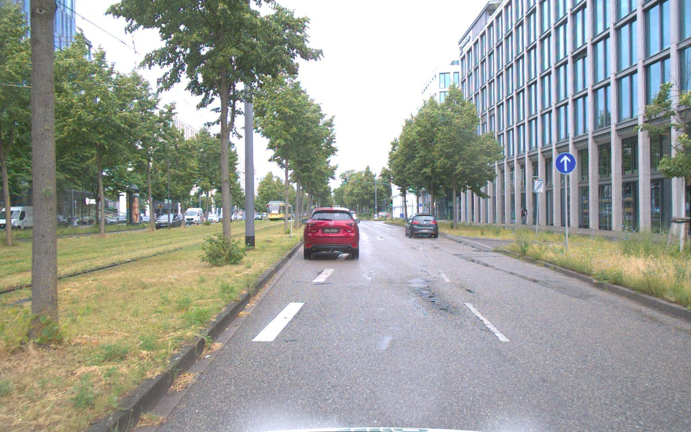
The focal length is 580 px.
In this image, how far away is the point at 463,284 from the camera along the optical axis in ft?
40.5

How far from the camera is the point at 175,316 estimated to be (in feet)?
24.4

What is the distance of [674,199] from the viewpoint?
34537 millimetres

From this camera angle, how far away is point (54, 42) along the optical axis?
224 inches

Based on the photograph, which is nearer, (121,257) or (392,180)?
(121,257)

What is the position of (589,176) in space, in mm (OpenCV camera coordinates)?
(18794, -2726, 45864)

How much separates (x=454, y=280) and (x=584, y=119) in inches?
1560

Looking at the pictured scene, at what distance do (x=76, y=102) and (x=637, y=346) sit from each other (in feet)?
102

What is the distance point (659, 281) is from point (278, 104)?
26247 millimetres

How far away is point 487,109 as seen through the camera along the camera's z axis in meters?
75.6

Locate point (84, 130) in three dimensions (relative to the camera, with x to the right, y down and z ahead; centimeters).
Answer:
(-1447, -424, 3158)

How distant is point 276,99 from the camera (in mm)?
33544

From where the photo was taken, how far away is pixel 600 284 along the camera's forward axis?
12219 mm

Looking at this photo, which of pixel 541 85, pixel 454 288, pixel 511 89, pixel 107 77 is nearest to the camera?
pixel 454 288

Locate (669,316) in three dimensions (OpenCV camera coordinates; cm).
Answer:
(481, 149, 876)

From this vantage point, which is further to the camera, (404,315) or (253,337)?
(404,315)

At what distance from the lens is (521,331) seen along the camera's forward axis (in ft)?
24.4

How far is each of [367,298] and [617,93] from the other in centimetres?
3783

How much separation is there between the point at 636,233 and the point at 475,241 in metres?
14.8

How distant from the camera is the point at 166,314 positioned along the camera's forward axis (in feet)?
24.8

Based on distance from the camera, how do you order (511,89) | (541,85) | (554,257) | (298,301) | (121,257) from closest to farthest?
(298,301) < (554,257) < (121,257) < (541,85) < (511,89)

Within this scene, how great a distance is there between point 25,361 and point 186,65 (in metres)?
10.0
